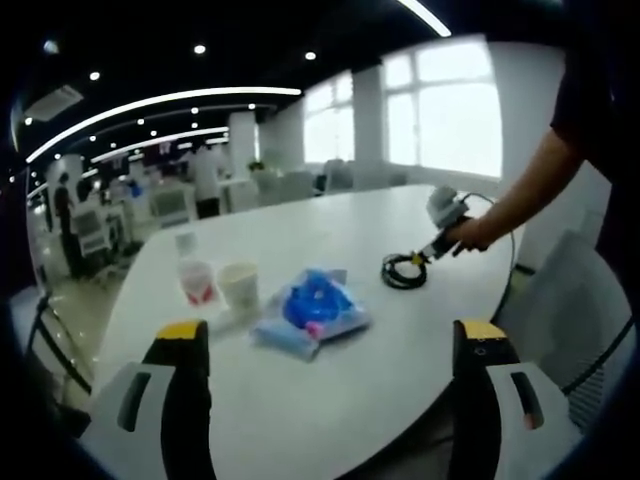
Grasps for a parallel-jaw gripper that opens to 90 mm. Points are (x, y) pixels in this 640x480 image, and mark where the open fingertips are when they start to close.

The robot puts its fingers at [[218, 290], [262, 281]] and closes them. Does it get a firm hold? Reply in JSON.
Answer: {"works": true}

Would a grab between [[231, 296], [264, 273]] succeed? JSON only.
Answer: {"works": false, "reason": "finger_hits_object"}

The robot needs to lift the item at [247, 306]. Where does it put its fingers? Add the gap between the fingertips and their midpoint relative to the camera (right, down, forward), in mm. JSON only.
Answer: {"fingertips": [[217, 292], [263, 280]], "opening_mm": 90, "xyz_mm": [-161, 94, 353]}

